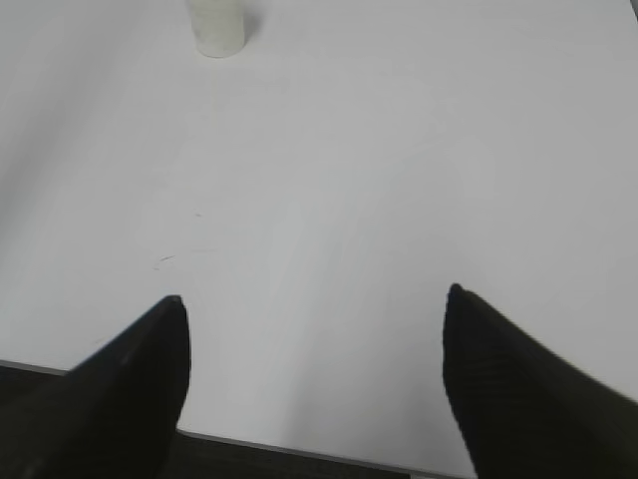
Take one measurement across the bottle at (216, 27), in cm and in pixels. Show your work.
Real size ≈ 5.1 cm
Endpoints: (193, 29), (243, 26)
Size in pixels = √((243 - 193)² + (29 - 26)²) = 50 px
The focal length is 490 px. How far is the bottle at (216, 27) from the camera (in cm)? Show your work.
Depth = focal length · real size / size in pixels = 490 · 5.1 / 50 = 50.0 cm
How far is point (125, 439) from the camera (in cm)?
8.3
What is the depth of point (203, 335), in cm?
34.4
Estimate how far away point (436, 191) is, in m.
0.422
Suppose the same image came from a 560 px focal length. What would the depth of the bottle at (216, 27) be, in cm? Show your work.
Depth = focal length · real size / size in pixels = 560 · 5.1 / 50 = 57.1 cm
